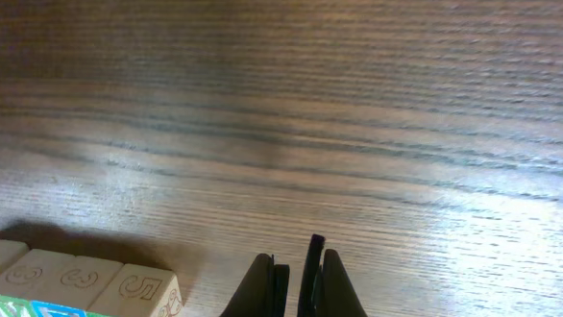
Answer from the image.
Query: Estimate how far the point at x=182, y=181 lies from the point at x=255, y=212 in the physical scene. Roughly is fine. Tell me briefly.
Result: ~35 mm
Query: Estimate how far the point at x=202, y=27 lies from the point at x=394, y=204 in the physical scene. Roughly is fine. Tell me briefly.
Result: ~95 mm
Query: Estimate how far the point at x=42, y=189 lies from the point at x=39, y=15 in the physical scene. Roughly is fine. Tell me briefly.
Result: ~86 mm
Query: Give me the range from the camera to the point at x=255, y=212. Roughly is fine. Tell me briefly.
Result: It's 135 mm away.
